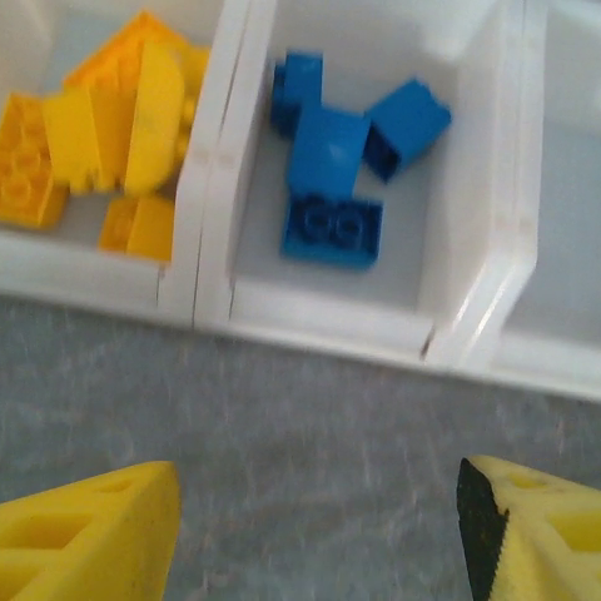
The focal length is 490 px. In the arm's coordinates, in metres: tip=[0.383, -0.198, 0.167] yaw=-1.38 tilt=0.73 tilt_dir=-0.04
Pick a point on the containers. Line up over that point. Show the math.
Containers: at (327, 328)
Where the gripper would land: (255, 451)
Error right in the picture ≈ 0.028 m
Error up in the picture ≈ 0.054 m
Picture right, in the arm's axes = (cos(yaw), sin(yaw)) = (cos(-1.38), sin(-1.38)) = (0.190, -0.982)
Picture up, in the arm's axes = (-sin(yaw), cos(yaw)) = (0.982, 0.190)
Move = error right × picture right + error up × picture up = 0.028 × (0.190, -0.982) + 0.054 × (0.982, 0.190) = (0.058, -0.017) m
Target = tip + move = (0.383, -0.198) + (0.058, -0.017) = (0.441, -0.215) m
Distance to move = √(0.058² + (-0.017)²) = 0.060 m
Lined up already (within 0.02 m)? 0.060 ≥ 0.02, so no
